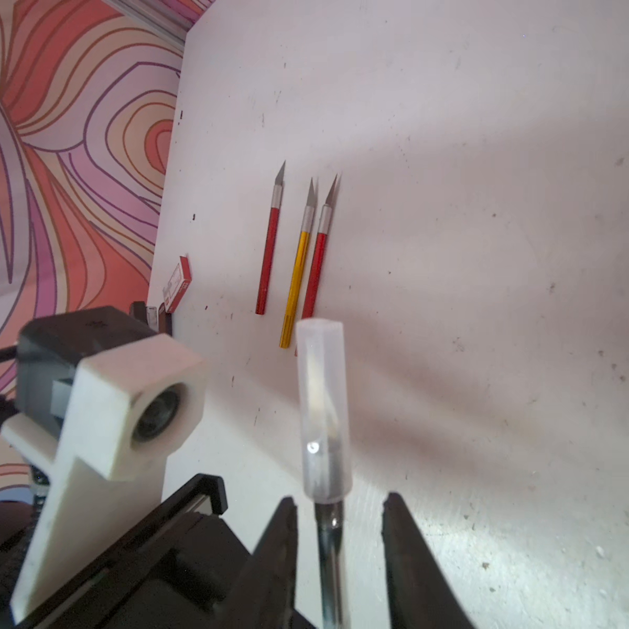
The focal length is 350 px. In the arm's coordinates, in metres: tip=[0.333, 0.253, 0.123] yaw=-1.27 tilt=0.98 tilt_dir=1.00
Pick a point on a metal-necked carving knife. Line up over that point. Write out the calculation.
Metal-necked carving knife: pixel (331, 549)
Going straight down, the gripper lands at: (345, 514)
Error right in the image ≈ -0.004 m
Error up in the image ≈ -0.008 m
Image right, in the arm's axes = (cos(yaw), sin(yaw)) = (cos(-1.27), sin(-1.27)) = (0.296, -0.955)
Image up, in the arm's axes = (-sin(yaw), cos(yaw)) = (0.955, 0.296)
Move = error right × image right + error up × image up = -0.004 × (0.296, -0.955) + (-0.008) × (0.955, 0.296) = (-0.009, 0.001) m
Target = tip + move = (0.333, 0.253) + (-0.009, 0.001) = (0.324, 0.254) m
Distance to move = √((-0.009)² + 0.001²) = 0.009 m
Lined up before moving (within 0.02 m)? 0.009 < 0.02, so yes
